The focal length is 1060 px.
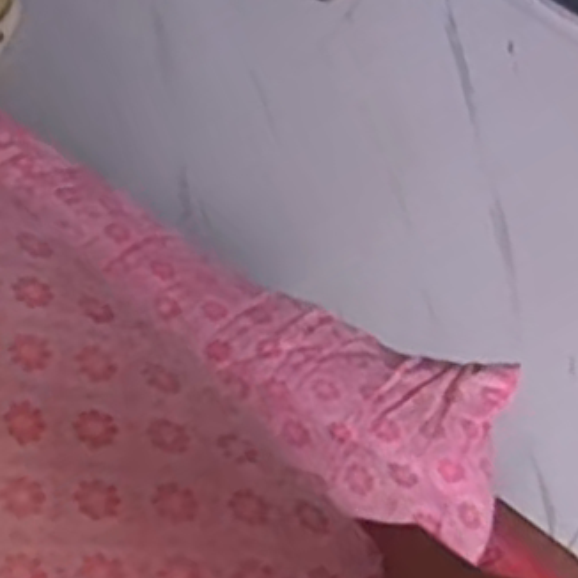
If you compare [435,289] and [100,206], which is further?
[435,289]

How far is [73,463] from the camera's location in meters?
0.561

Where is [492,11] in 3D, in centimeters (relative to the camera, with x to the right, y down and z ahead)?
(29.1, -39.9, 153.7)

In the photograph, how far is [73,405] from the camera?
57.5cm

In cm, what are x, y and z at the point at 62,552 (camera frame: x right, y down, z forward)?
(-11.6, 13.4, 54.5)

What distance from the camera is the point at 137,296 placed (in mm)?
883

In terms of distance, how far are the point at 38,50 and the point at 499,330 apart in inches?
29.46

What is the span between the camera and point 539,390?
1.433 m

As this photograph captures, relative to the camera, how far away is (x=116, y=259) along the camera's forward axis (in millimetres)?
894

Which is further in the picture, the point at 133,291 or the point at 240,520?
the point at 133,291

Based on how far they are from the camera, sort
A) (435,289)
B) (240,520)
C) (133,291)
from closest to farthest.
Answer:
(240,520) < (133,291) < (435,289)

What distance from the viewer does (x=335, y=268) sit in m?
1.446

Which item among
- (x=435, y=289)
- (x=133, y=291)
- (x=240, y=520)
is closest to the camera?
(x=240, y=520)

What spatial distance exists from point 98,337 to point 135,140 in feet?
3.064

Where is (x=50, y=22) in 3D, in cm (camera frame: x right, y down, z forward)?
(-34.3, -38.5, 148.9)

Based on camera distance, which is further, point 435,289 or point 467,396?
point 435,289

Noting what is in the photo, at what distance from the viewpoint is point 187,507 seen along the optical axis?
1.851 feet

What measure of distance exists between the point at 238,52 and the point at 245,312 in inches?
28.01

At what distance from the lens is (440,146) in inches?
58.53

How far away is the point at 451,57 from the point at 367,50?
0.390ft

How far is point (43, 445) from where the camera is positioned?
563mm

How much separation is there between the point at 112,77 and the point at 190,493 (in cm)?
104.3

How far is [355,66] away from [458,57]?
0.484 ft
